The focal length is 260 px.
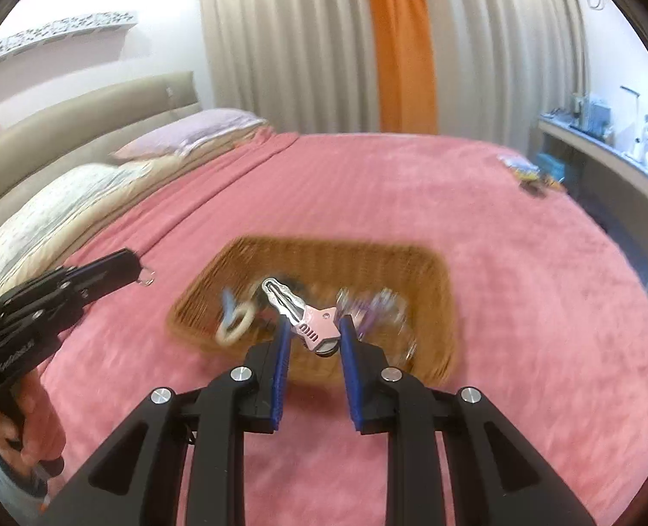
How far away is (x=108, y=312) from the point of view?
0.345 m

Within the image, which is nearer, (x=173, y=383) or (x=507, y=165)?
(x=173, y=383)

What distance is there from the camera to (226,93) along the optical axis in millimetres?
1833

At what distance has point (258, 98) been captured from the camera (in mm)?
1818

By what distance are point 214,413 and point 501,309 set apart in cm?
34.2

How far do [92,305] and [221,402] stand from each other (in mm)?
515

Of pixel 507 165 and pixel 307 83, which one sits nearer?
pixel 507 165

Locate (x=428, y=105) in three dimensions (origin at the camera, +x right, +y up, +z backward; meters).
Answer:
(0.747, 1.112, -1.528)

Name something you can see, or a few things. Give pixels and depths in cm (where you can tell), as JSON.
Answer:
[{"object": "white ring", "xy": [236, 325]}, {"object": "pink hair clip", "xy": [306, 320], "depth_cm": 12.4}, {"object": "basket", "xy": [425, 261], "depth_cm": 29.9}]

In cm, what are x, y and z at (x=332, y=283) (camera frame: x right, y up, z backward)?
(1.1, -2.7, -34.8)

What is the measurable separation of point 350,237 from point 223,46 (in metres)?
2.273

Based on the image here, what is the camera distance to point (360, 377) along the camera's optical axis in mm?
82

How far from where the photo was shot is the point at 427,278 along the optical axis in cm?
29.1

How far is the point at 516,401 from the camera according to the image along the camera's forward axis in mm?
184

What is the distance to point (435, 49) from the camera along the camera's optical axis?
1259 mm

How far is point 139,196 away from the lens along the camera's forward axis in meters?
0.657

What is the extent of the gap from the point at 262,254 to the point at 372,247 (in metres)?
0.155

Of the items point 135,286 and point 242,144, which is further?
point 242,144
